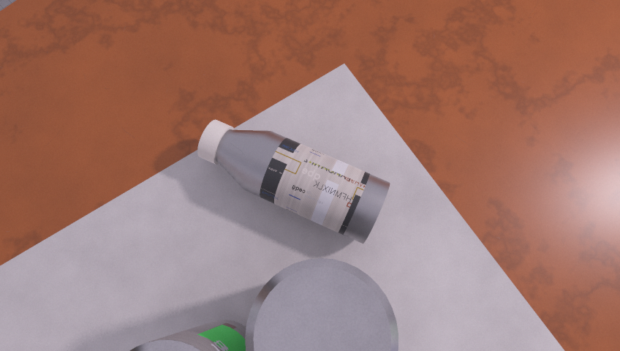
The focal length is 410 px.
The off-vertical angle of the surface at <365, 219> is 61°.
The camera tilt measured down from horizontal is 74°.
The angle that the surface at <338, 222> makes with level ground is 58°.
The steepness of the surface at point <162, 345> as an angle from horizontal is 45°.
